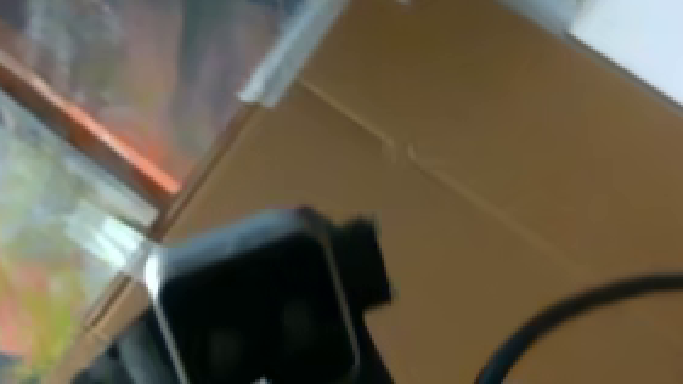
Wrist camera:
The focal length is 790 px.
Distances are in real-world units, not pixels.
- Determine the distance from the point at (144, 103) to the point at (438, 339).
- They're about 44.5 centimetres apart.
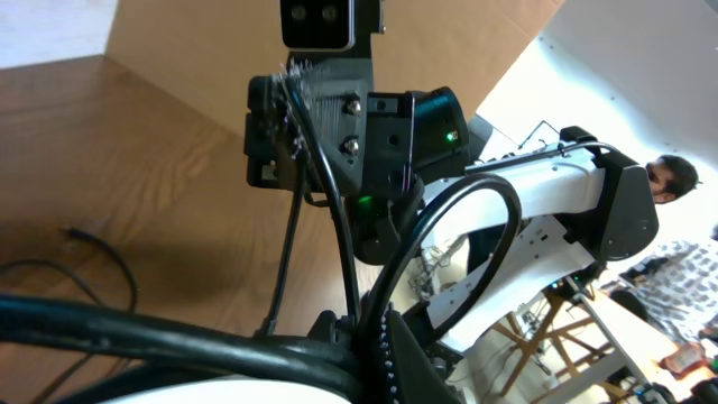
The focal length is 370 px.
- Determine the distance from the point at (659, 95) to the point at (173, 16).
- They're about 421.3 centimetres apart.
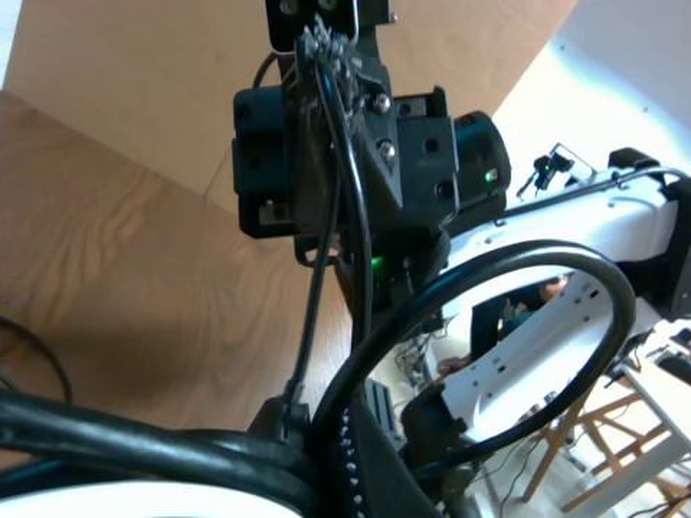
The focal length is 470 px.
- Determine the distance from the point at (56, 35) to the point at (287, 323).
- They're about 64.3 centimetres apart.
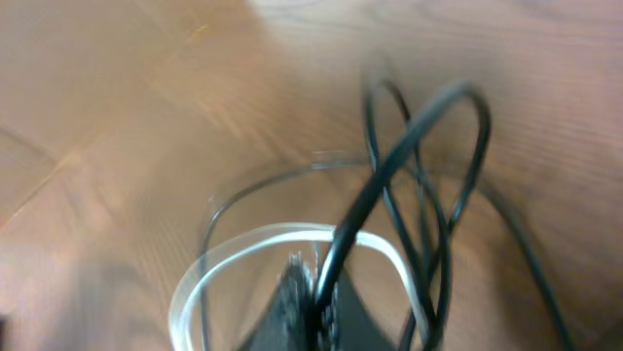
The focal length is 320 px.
- Determine the distance from the point at (549, 59) to the point at (383, 56).
- They're about 15.6 centimetres apart.
